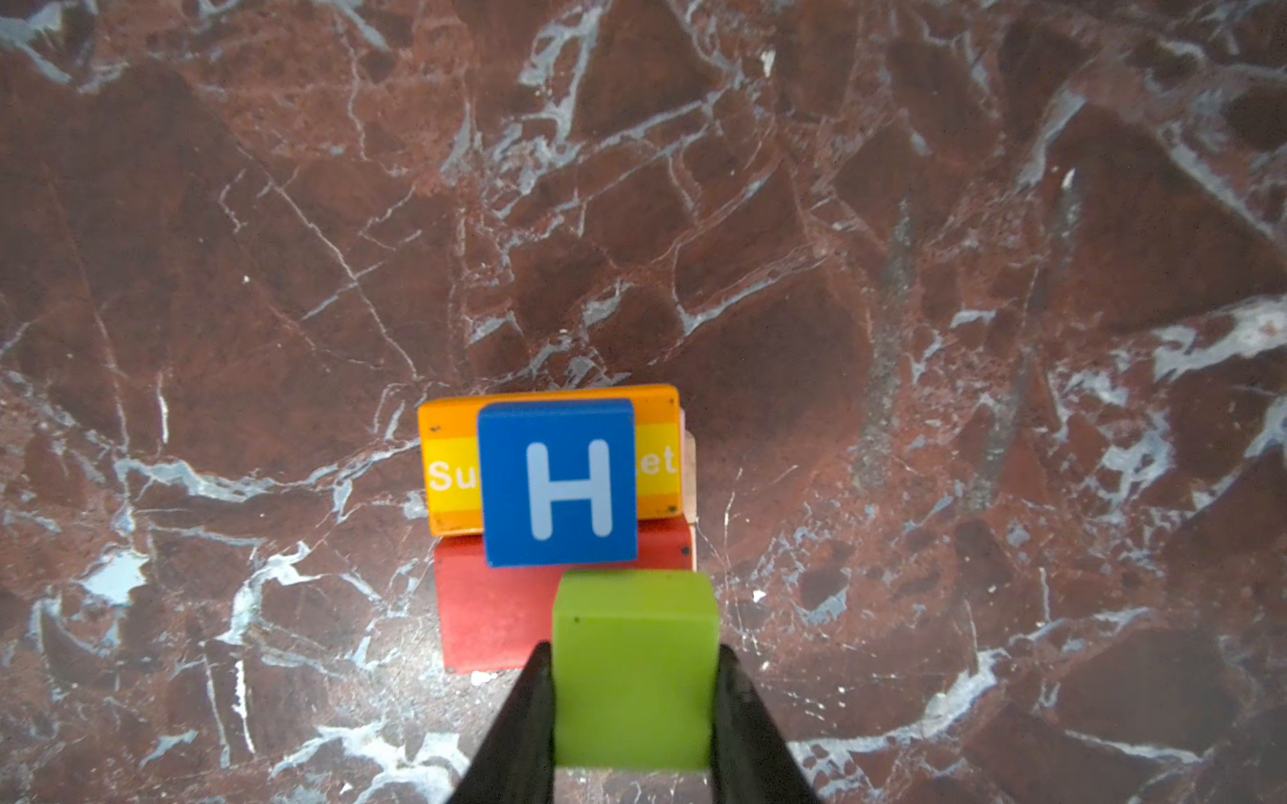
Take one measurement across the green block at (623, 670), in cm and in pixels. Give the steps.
Real size ~ 3.0 cm
Edges: (552, 670), (716, 670)
Size in pixels = 716 - 552 = 164 px
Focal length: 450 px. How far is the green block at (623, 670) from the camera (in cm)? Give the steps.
Depth = focal length * real size / size in pixels = 450 * 3.0 / 164 = 8.2 cm
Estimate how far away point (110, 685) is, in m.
0.150
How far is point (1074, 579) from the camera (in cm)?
16.2
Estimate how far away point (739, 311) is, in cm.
14.4
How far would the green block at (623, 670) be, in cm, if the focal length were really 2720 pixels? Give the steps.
Depth = focal length * real size / size in pixels = 2720 * 3.0 / 164 = 49.8 cm
